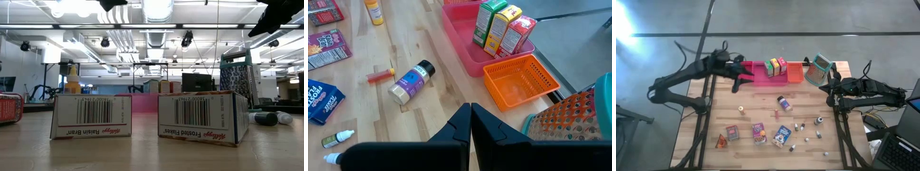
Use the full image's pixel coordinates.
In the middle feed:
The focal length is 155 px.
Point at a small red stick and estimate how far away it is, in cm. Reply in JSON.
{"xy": [379, 75], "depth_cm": 36.9}
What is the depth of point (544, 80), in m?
0.379
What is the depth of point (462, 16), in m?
0.529
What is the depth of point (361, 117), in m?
0.320
